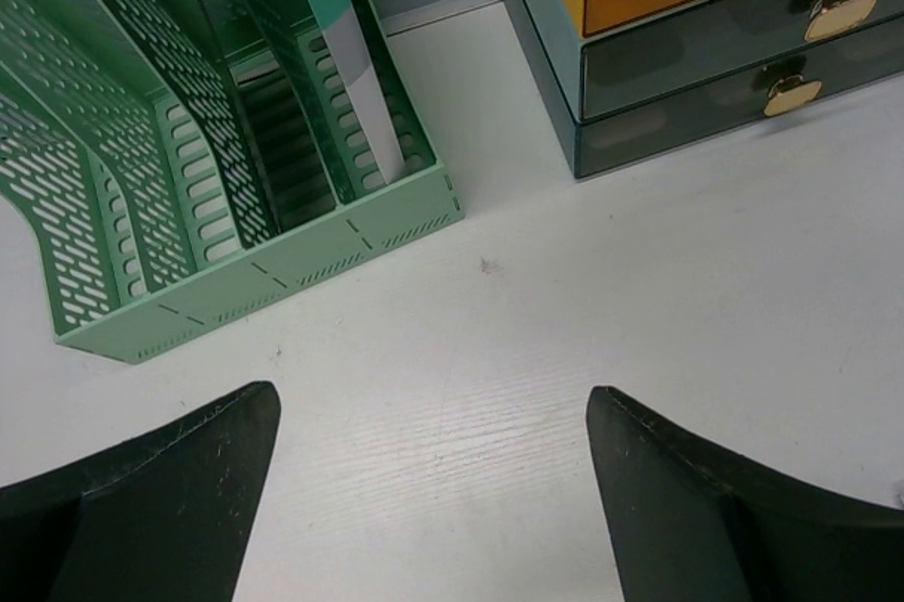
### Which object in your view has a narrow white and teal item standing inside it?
The green slotted organizer

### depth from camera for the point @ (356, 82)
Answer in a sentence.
The point @ (356, 82) is at a depth of 0.322 m.

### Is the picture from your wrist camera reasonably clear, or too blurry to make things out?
Reasonably clear

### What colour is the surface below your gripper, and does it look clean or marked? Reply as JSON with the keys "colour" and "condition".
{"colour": "white", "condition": "marked"}

